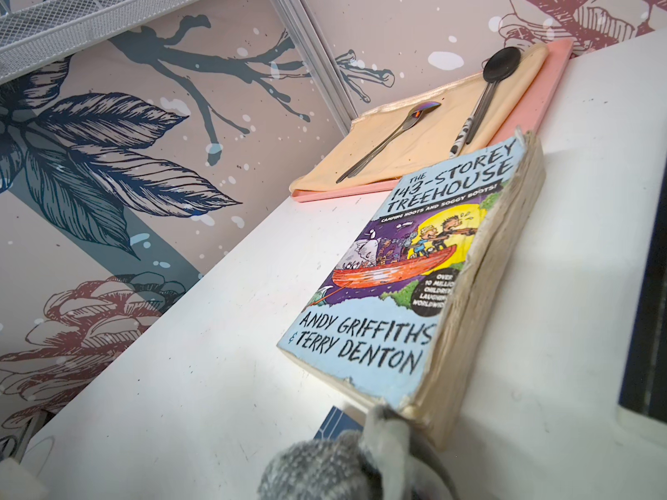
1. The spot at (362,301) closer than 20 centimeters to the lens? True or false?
True.
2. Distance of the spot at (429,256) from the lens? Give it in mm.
About 161 millimeters.
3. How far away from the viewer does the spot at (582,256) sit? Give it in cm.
About 14.5 centimeters.
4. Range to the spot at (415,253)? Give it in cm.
About 17.2 centimeters.
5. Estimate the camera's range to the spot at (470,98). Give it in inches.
About 15.1 inches.
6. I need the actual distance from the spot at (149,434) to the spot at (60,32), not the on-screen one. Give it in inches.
About 18.1 inches.
